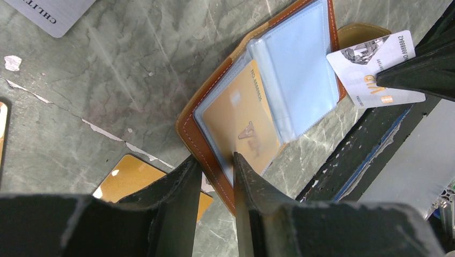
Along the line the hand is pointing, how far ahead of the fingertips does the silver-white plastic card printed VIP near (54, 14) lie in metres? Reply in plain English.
The silver-white plastic card printed VIP near (54, 14): 0.022m.
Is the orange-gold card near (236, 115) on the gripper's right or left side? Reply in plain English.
The orange-gold card near (236, 115)? right.
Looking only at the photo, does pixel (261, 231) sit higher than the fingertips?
No.
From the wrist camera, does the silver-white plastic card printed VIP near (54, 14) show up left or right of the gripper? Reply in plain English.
Easy: left.
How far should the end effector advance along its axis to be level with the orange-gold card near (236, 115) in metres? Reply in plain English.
I'd say 0.020m.
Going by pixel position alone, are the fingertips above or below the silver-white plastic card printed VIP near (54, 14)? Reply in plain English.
In the photo, the fingertips are below the silver-white plastic card printed VIP near (54, 14).
